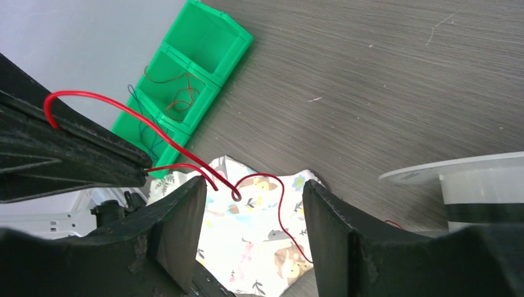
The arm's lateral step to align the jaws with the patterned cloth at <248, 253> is 1.5 centimeters to the left.
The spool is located 20.9 centimeters from the end effector's fingertips.
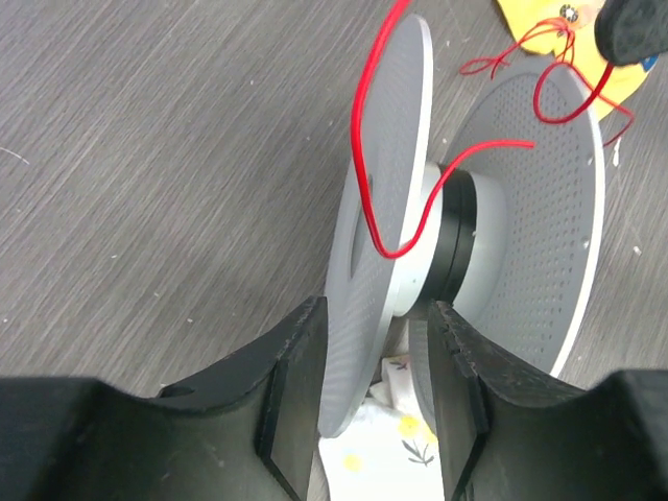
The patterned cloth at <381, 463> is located 18.0 centimeters from the end effector's fingertips.
